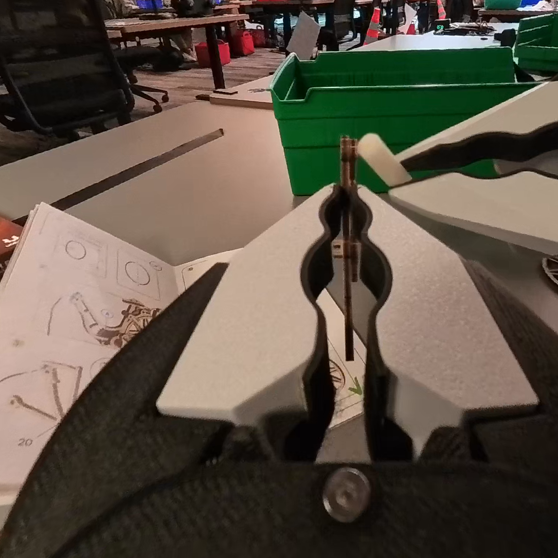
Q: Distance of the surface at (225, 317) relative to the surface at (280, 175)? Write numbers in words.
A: three hundred fifty-two millimetres
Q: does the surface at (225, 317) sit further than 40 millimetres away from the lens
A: yes
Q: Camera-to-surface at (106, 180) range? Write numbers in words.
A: four hundred forty-seven millimetres
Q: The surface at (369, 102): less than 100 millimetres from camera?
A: no
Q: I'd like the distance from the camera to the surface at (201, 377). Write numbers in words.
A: seventy-five millimetres
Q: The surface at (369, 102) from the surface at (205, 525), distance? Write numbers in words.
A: three hundred ten millimetres
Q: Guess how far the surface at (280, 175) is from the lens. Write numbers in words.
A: four hundred sixteen millimetres
